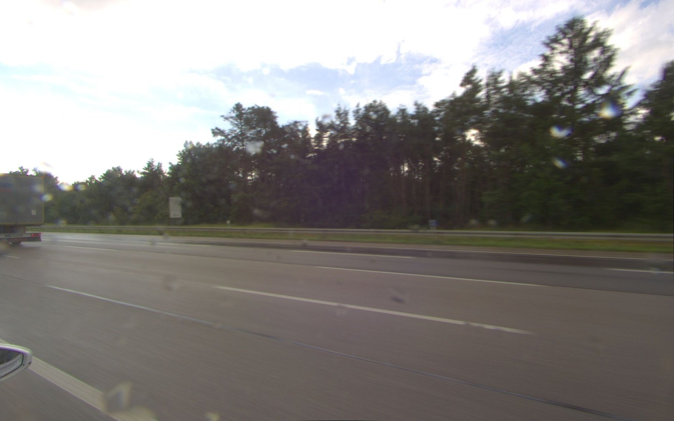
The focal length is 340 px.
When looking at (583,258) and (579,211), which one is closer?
(583,258)

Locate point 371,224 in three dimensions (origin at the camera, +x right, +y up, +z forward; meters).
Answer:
(3.46, -0.67, 34.96)

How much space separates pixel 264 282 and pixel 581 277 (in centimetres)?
810

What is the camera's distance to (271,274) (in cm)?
948

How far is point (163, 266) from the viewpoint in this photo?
36.5 ft

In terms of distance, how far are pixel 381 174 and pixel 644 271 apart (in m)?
28.0

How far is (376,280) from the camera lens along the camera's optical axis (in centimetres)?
849

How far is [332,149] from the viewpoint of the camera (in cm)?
3907

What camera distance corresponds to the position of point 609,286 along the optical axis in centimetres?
776

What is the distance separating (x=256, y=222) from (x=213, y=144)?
13637 millimetres

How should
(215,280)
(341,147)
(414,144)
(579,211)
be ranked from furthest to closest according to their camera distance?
(341,147) > (414,144) > (579,211) > (215,280)

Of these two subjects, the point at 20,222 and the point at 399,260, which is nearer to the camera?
the point at 399,260

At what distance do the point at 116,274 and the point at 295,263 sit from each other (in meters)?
5.19

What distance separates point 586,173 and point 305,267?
23.2 m

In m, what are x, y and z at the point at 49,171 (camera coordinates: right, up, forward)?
(-16.76, 2.53, 20.07)

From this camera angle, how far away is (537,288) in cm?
747

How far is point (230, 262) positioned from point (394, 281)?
6.32 m

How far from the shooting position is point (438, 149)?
1697 inches

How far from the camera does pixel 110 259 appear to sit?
1309 cm

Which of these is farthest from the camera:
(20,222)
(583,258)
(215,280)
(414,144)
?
(414,144)

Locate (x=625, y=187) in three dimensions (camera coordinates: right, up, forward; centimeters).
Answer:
(2328, 231, 2784)

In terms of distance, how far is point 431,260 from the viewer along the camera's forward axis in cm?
1229

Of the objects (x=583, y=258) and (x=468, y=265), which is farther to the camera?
(x=583, y=258)
